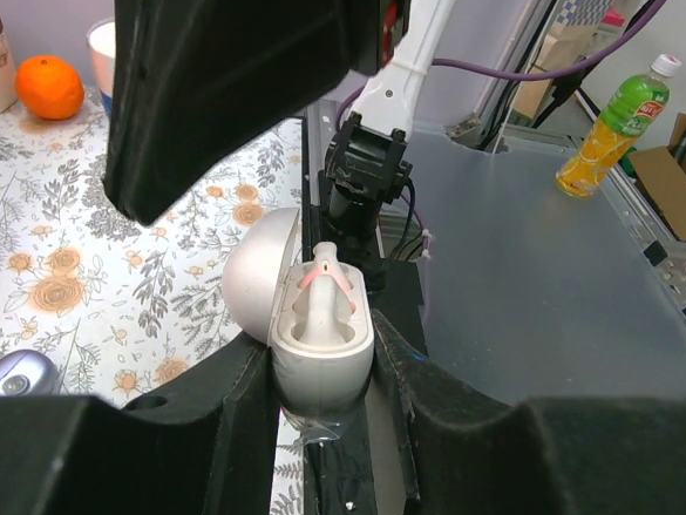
Between point (x=36, y=196) and point (x=516, y=241), the one closer to the camera is point (x=36, y=196).
As the crow flies, point (x=36, y=196) to point (x=572, y=270) is 66.7 cm.
Of point (x=572, y=270) and point (x=110, y=242), the one in front from the camera's view is point (x=110, y=242).
From the viewpoint of this photo, point (x=153, y=201) is 12.4 cm away.
From the camera's viewpoint, the farther of point (x=378, y=63) and point (x=676, y=188) is point (x=676, y=188).
